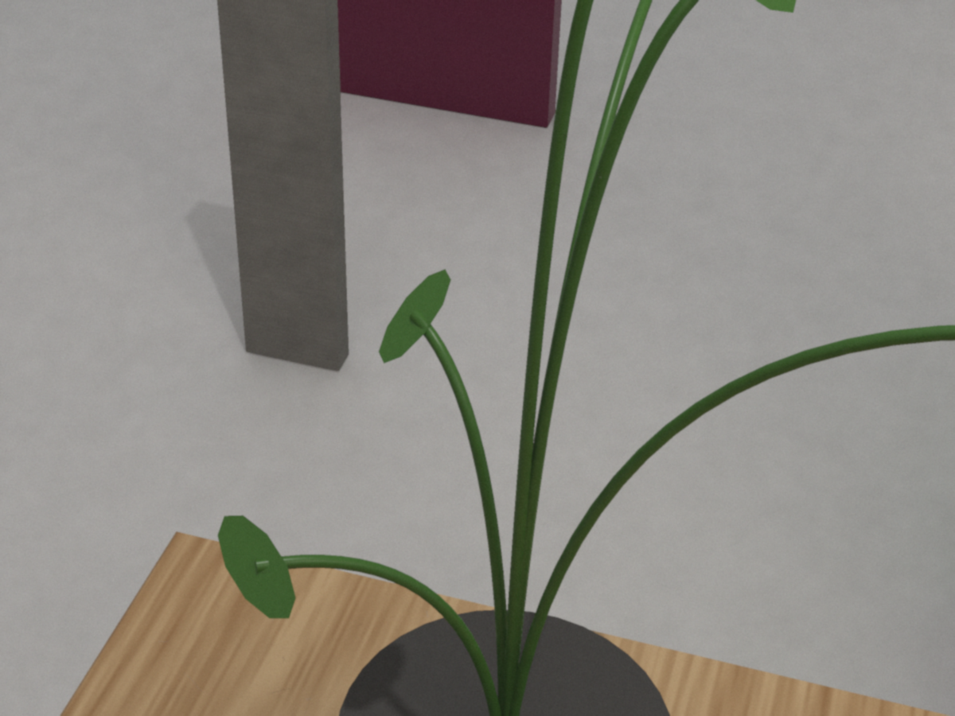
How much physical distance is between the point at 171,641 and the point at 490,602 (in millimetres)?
1105

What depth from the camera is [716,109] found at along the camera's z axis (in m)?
2.67

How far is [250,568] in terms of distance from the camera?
489 millimetres

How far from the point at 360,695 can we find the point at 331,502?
1365 millimetres

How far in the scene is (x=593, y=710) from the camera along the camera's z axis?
0.58m

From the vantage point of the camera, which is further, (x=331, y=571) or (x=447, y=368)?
(x=331, y=571)

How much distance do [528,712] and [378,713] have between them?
5.2 cm

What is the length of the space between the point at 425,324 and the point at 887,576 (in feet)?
4.78

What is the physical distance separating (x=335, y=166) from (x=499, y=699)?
4.720 feet

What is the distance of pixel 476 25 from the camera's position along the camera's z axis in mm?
2534

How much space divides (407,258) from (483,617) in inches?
68.26

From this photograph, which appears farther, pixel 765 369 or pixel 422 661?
pixel 422 661

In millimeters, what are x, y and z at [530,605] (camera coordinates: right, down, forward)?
(58, 271, 1820)

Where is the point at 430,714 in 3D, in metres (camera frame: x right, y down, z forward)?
(-0.016, 0.123, 0.576)

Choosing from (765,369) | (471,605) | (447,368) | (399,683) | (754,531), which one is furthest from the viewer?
(754,531)

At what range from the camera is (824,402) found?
6.900ft

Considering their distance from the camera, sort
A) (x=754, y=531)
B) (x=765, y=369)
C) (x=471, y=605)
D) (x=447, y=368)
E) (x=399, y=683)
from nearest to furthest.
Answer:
1. (x=765, y=369)
2. (x=447, y=368)
3. (x=399, y=683)
4. (x=471, y=605)
5. (x=754, y=531)

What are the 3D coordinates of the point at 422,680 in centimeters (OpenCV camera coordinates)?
(-1.9, 11.4, 58.8)

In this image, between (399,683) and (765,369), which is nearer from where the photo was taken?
(765,369)

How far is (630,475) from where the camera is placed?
0.48 meters

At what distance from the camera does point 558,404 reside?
2.09 m

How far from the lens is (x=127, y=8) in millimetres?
2897

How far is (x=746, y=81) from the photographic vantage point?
2744 millimetres
